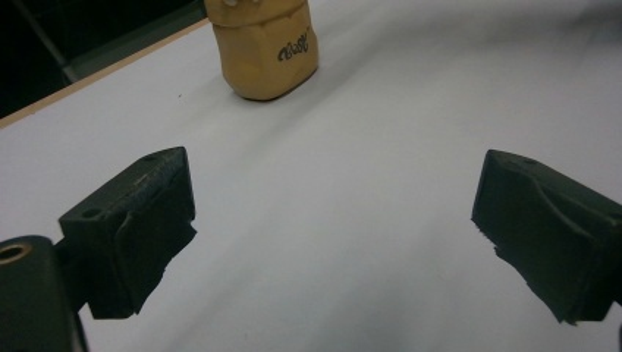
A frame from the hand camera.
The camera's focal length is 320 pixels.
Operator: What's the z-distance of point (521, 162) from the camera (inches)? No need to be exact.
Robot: 3
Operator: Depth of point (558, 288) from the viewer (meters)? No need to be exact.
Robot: 0.07
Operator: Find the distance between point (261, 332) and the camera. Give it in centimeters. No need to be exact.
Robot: 13
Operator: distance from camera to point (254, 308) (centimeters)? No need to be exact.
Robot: 14
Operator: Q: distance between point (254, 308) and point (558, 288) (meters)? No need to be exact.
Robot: 0.11
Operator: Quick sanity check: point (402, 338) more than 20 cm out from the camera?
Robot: No.
